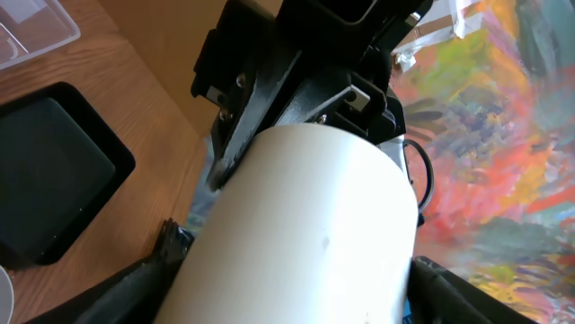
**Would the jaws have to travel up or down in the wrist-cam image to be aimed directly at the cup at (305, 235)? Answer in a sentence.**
To point right at the cup at (305, 235), the image-frame shift for the gripper is up.

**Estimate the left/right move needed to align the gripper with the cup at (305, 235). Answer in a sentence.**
Measured sideways from the fingers, the position of the cup at (305, 235) is 0.5 centimeters to the right.

